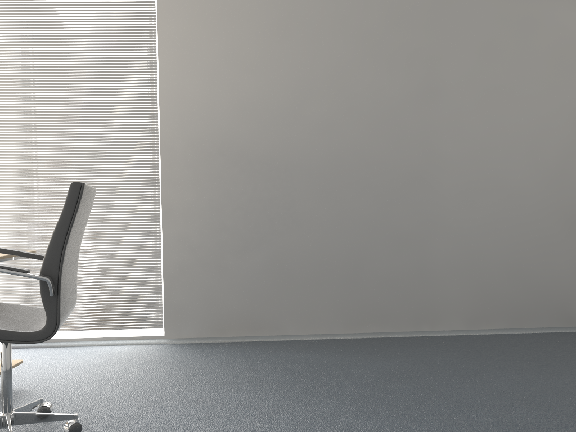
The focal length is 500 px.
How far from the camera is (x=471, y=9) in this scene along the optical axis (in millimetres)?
3596

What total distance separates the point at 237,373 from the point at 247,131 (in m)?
1.65

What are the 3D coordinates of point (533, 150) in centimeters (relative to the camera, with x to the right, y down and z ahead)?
(178, -48, 362)

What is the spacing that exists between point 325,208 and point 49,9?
243 cm

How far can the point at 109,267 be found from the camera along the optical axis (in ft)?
11.8

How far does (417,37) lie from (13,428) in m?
3.37

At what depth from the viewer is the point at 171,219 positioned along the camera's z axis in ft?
11.6

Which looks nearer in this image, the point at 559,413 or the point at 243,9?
the point at 559,413

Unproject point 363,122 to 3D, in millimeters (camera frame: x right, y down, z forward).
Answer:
(542, -671, 3573)

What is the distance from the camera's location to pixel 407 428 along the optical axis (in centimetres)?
208

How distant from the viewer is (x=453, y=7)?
11.8 ft

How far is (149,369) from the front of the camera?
2937 mm

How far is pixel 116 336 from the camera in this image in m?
3.54

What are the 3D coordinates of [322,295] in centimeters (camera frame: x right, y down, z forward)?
(24, 57, 357)

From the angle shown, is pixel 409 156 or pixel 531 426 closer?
pixel 531 426

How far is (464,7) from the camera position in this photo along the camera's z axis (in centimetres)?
359

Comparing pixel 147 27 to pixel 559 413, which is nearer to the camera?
pixel 559 413

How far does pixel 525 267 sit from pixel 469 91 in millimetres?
1335

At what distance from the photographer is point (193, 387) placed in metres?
2.63

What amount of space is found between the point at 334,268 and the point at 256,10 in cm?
192

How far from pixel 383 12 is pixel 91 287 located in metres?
2.88
